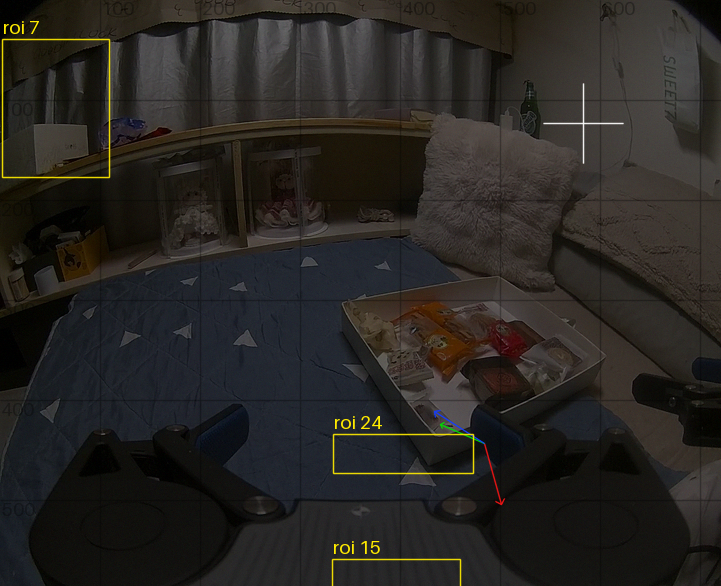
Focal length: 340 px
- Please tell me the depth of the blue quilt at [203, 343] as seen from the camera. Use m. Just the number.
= 0.468
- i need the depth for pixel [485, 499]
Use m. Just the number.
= 0.062
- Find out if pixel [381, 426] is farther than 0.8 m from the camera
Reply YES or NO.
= NO
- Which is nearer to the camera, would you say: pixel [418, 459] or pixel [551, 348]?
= pixel [418, 459]
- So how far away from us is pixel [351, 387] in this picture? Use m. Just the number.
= 0.428
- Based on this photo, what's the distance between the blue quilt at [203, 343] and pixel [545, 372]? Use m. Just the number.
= 0.493
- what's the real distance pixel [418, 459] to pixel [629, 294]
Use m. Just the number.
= 0.575
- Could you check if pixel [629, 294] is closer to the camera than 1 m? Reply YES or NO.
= YES
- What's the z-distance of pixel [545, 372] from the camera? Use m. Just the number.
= 0.404
